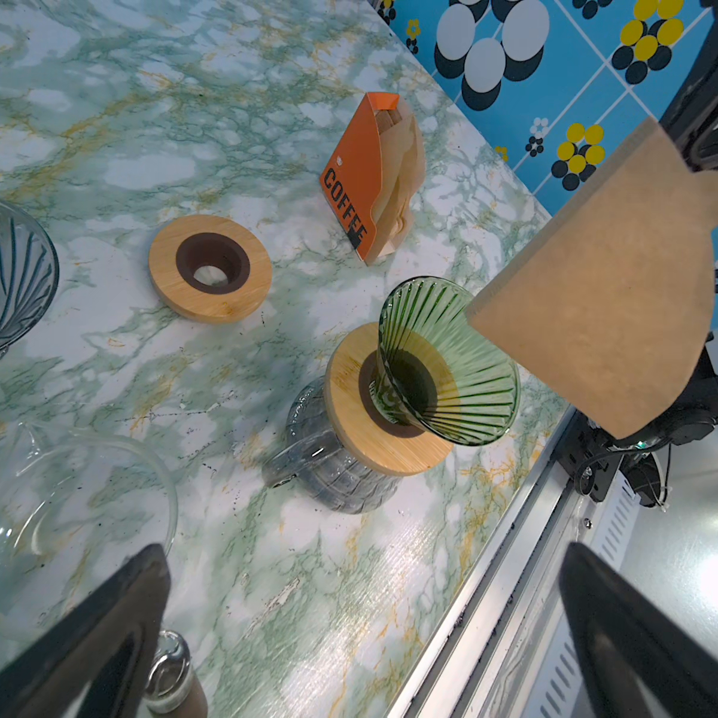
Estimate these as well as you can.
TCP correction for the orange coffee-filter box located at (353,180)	Left 0.2 inches, then up 1.2 inches.
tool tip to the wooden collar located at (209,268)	13.0 inches.
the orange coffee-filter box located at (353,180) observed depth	17.1 inches.
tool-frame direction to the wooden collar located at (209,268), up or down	Down.
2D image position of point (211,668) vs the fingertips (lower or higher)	Lower.
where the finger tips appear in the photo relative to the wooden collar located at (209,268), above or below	Below.
